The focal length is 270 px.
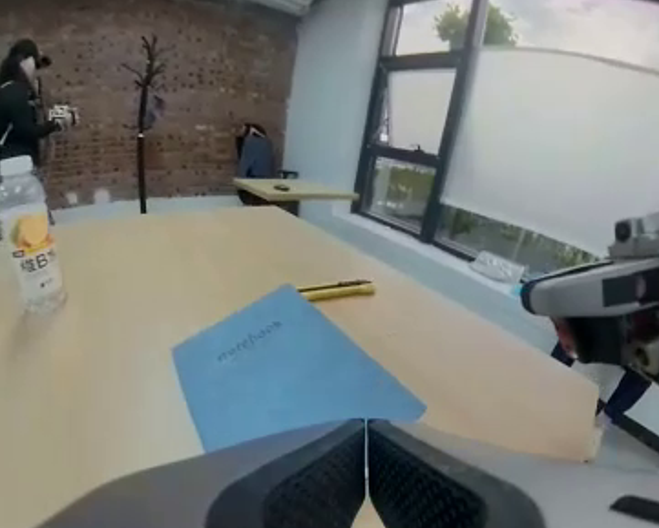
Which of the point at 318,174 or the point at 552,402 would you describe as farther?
the point at 318,174

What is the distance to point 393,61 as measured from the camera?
2.218 meters

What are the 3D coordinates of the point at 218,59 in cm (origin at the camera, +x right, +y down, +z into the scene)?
(-116.2, -209.2, 243.6)

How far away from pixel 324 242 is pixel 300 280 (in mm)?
231

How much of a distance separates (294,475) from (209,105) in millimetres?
3288

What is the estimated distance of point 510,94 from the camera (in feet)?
5.023

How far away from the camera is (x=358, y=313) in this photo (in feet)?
1.296

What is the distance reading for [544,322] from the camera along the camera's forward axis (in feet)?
4.359

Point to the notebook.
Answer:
(285, 360)

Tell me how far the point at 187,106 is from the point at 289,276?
113.91 inches

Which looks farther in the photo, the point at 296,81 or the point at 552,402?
the point at 296,81

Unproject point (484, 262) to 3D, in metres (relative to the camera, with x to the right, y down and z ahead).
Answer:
(1.103, -0.028, 1.784)

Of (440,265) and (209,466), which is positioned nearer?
(209,466)

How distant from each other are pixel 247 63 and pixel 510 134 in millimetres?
2669

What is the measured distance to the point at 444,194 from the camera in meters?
2.078

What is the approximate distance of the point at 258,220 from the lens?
0.781 m

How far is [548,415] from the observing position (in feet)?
0.746

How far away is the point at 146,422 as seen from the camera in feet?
0.584
